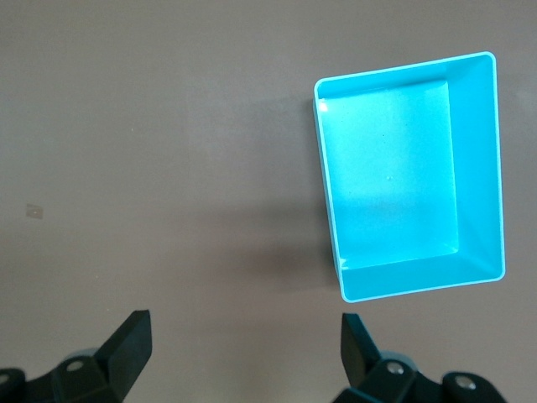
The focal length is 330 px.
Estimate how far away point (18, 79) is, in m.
0.530
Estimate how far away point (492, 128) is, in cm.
44.1
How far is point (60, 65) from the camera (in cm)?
52.6
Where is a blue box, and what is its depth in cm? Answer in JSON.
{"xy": [495, 168], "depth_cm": 45.0}
